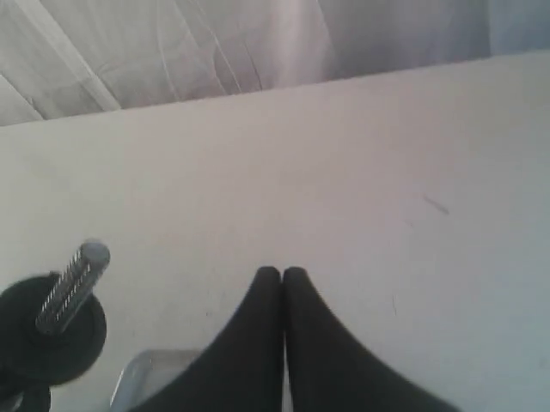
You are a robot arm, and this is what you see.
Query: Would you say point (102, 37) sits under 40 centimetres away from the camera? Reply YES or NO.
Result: NO
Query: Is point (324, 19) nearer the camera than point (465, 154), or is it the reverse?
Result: point (465, 154)
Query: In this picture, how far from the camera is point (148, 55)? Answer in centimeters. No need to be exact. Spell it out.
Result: eighty-three centimetres
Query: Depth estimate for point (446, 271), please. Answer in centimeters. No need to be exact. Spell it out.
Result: forty-four centimetres
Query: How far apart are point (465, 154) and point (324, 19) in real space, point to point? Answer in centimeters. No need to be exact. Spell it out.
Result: thirty-three centimetres
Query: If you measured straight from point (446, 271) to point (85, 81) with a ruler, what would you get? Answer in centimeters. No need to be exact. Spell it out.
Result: eighty-three centimetres
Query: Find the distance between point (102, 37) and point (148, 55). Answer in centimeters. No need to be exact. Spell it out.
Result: nine centimetres
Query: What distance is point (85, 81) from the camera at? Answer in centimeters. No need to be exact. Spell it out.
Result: ninety-three centimetres
